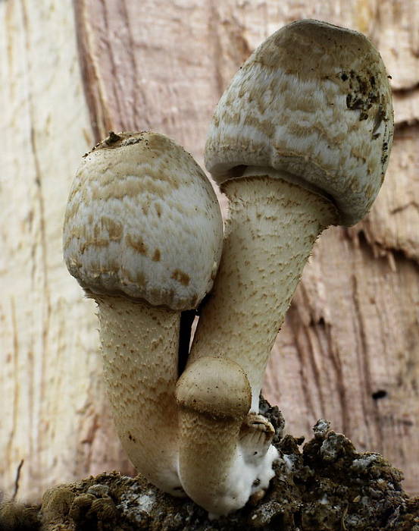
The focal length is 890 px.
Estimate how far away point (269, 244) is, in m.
0.29
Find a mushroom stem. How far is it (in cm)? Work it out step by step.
Location: (259, 268)
Endpoints: (252, 410), (286, 175)
Span in the image = sqrt((286 - 252)^2 + (410 - 175)^2) = 237 px
Physical span ≈ 7.9 cm
Depth = focal length * physical span / span in the image = 890 * 7.9 / 237 = 29.7 cm
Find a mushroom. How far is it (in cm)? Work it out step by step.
Location: (289, 174)
Endpoints: (253, 408), (335, 26)
Span in the image = sqrt((335 - 253)^2 + (408 - 26)^2) = 391 px
Physical span ≈ 12.5 cm
Depth = focal length * physical span / span in the image = 890 * 12.5 / 391 = 28.5 cm
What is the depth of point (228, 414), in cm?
27.0
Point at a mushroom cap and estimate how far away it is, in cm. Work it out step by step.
Location: (308, 115)
Endpoints: (228, 88), (390, 142)
Span in the image = sqrt((390 - 228)^2 + (142 - 88)^2) = 171 px
Physical span ≈ 5.4 cm
Depth = focal length * physical span / span in the image = 890 * 5.4 / 171 = 28.1 cm
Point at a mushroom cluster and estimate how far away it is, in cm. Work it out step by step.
Location: (177, 247)
Endpoints: (136, 467), (317, 23)
Span in the image = sqrt((317 - 136)^2 + (467 - 23)^2) = 479 px
Physical span ≈ 15.1 cm
Depth = focal length * physical span / span in the image = 890 * 15.1 / 479 = 28.1 cm
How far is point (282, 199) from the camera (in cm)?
28.9
